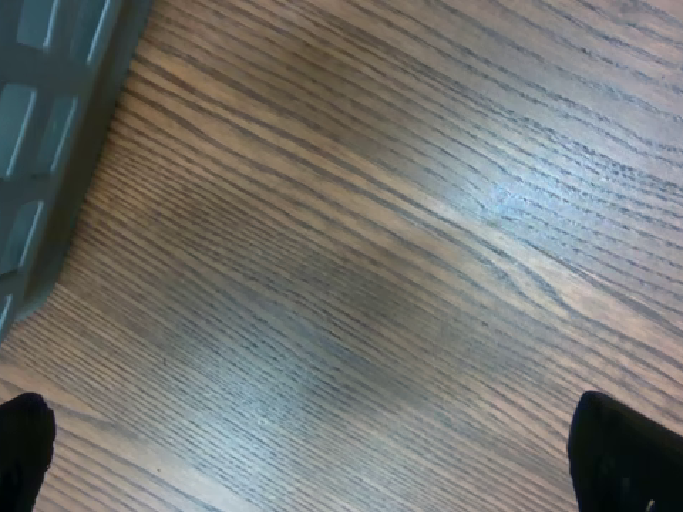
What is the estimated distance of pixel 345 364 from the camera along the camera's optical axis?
0.197 m

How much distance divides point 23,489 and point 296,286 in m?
0.124

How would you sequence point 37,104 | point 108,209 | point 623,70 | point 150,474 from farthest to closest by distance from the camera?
point 150,474
point 108,209
point 623,70
point 37,104

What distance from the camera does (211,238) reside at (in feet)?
0.630

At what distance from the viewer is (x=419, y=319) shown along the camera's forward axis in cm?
19.1

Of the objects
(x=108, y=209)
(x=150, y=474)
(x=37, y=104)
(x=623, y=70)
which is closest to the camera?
(x=37, y=104)

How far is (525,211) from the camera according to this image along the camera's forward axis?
0.594ft

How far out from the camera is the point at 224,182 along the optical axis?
18.8cm

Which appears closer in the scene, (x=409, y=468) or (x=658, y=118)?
(x=658, y=118)

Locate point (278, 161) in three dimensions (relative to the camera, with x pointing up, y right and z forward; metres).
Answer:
(0.038, -0.026, 0.185)

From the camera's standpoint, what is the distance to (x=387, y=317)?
192 millimetres

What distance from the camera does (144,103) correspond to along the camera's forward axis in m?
0.185

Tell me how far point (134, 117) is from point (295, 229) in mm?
82

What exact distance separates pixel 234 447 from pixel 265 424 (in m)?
0.020

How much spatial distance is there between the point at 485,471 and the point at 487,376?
1.69 inches

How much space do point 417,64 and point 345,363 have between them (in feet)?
0.400

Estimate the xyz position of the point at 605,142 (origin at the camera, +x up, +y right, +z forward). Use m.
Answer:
(0.041, 0.095, 0.175)

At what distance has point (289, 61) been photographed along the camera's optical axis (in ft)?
0.584

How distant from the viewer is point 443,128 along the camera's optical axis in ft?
0.585

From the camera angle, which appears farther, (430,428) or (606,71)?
(430,428)

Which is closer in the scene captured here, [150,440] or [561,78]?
[561,78]

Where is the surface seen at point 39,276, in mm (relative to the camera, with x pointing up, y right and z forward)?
(-9, -125, 179)

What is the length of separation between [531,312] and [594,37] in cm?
10.1
